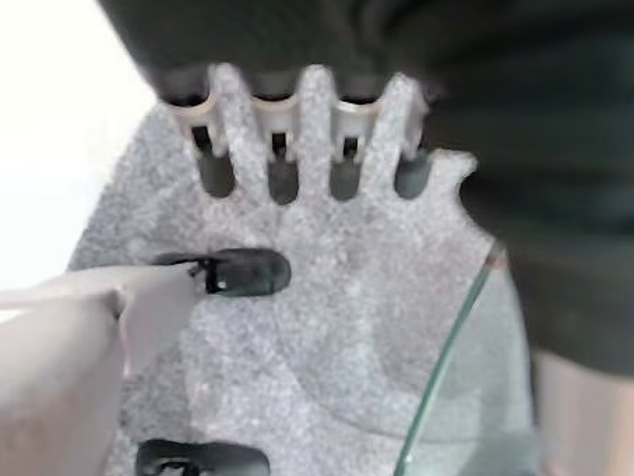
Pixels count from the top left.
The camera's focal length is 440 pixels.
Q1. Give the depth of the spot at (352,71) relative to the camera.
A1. 8.4 cm

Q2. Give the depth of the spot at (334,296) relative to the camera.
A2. 63.7 cm

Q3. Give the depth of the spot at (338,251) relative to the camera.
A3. 63.5 cm

